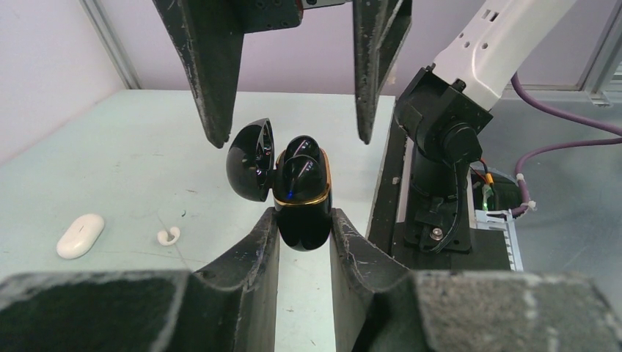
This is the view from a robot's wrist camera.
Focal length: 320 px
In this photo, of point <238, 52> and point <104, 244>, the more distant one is point <104, 244>.
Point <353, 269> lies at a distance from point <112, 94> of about 0.915 m.
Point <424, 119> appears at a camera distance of 0.317 m.
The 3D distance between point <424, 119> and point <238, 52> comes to 0.207 m.
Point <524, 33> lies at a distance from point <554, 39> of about 0.354 m.
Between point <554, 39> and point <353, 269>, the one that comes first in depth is point <353, 269>.
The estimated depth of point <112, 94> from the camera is 0.795 m.
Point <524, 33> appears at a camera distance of 0.273 m.
